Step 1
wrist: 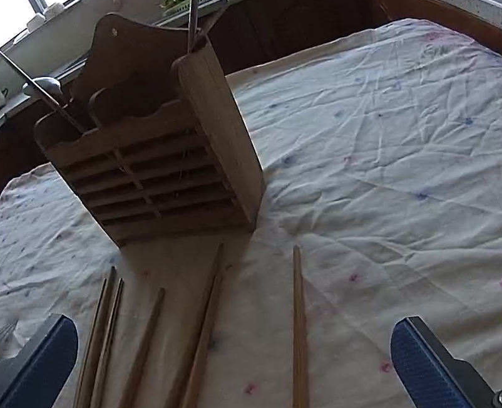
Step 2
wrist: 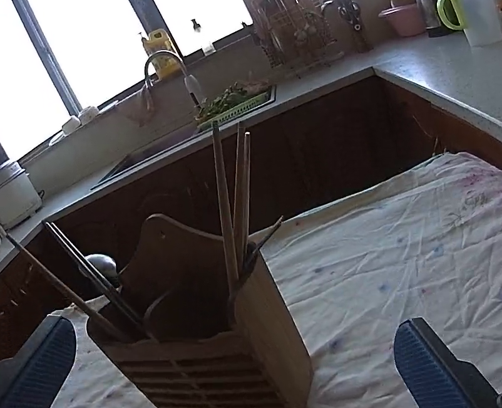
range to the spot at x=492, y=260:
0.325 m
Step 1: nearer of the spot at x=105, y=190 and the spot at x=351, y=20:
The spot at x=105, y=190
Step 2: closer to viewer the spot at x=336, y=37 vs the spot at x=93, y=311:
The spot at x=93, y=311
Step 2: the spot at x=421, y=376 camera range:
0.091 m
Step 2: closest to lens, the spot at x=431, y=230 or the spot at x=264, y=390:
The spot at x=264, y=390
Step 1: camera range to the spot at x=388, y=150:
0.307 m
